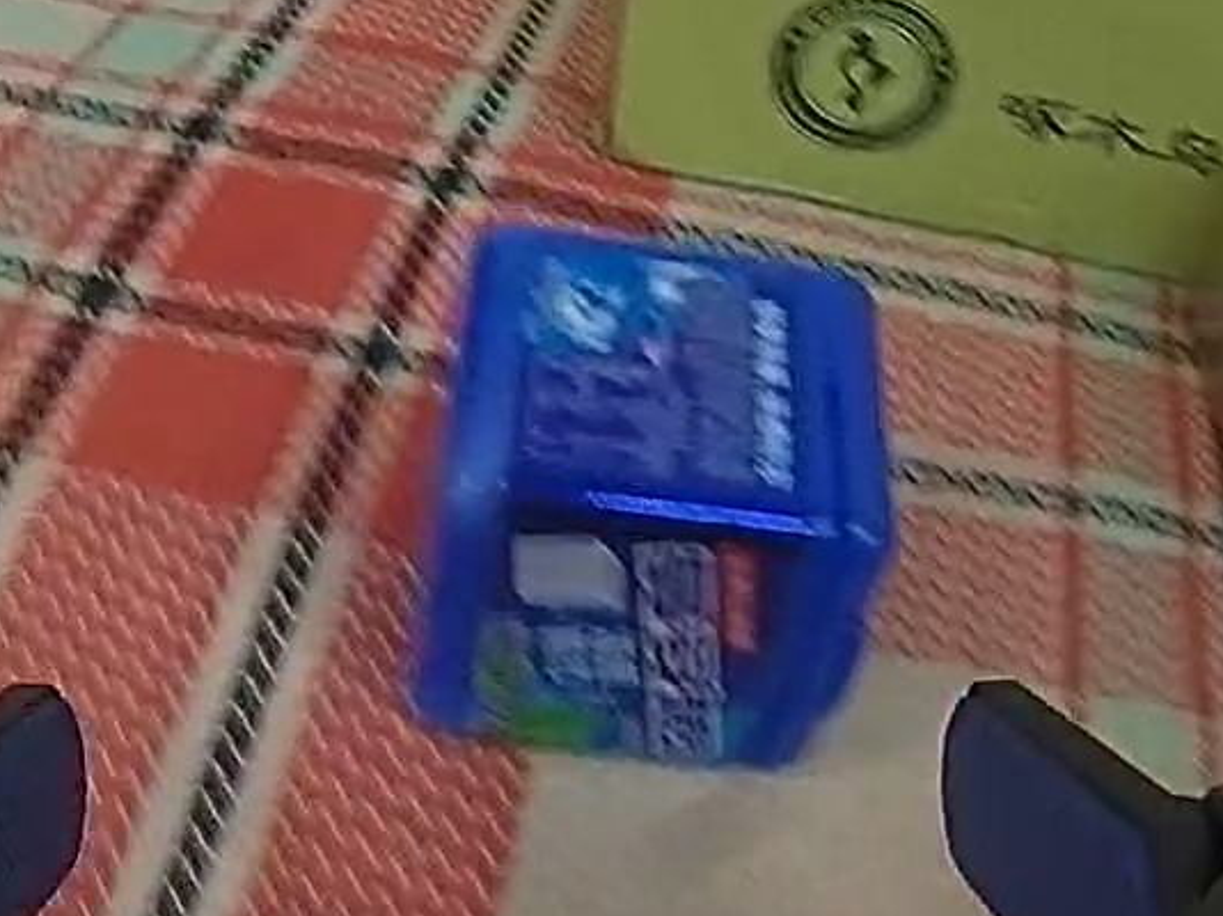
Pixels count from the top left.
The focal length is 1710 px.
Q: Looking at this photo, is the blue box at (667,443) or the green box at (935,19) farther from where the picture was taken?
A: The green box
Q: What's the minimum gripper opening that fits around the blue box at (667,443), in cm?
A: Around 5.6 centimeters
